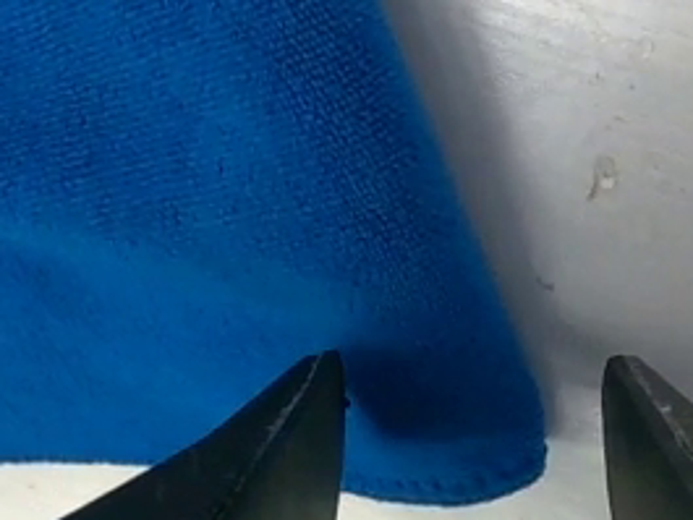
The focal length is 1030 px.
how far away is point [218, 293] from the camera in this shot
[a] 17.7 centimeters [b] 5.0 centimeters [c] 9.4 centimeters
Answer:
a
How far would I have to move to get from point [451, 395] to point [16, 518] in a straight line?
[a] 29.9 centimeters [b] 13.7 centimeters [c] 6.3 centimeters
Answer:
b
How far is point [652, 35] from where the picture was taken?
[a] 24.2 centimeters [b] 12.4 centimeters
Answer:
b
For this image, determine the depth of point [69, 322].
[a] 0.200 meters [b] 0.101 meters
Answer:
a
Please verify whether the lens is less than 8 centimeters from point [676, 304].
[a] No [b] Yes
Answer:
a
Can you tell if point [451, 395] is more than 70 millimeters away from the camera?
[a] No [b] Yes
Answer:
b
